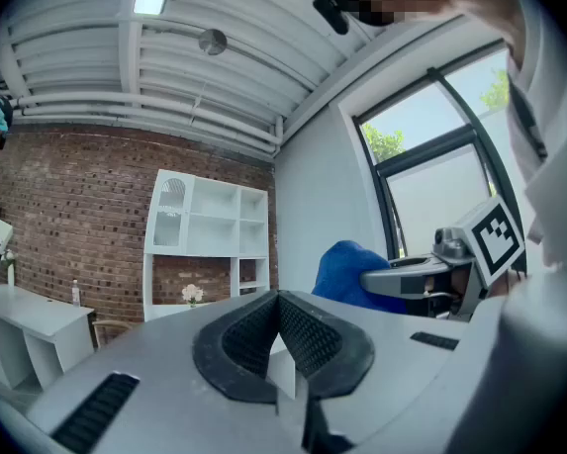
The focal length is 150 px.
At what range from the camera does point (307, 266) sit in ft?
4.65

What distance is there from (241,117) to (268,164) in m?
0.71

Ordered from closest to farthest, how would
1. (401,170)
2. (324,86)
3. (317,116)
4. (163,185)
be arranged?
1. (163,185)
2. (401,170)
3. (324,86)
4. (317,116)

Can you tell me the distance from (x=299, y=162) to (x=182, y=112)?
4.279 ft

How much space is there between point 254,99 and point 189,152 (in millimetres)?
934

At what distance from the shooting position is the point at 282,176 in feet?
6.02

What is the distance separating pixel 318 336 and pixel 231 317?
0.05 m

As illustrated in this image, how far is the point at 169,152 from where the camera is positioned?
1.20 meters

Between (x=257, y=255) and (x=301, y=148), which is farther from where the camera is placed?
(x=301, y=148)

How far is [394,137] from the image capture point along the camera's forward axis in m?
1.04

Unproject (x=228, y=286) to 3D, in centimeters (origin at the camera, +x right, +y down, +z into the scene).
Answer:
(-54.0, 59.3, 136.5)

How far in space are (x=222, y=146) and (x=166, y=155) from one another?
647mm

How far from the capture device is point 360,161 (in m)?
1.04

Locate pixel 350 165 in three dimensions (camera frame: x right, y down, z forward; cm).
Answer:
(52.2, -46.6, 104.7)

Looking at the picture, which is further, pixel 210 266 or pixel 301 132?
pixel 301 132

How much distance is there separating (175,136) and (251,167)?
3.219 feet

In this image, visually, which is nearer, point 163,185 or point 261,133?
point 163,185

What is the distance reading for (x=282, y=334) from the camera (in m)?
0.10

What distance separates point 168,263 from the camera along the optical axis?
3.552ft

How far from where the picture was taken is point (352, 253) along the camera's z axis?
0.19 meters

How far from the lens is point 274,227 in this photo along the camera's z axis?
71.93 inches

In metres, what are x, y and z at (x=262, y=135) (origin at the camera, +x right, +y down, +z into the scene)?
(-0.209, -0.965, 1.389)

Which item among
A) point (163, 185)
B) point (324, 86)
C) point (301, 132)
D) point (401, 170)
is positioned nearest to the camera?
point (163, 185)
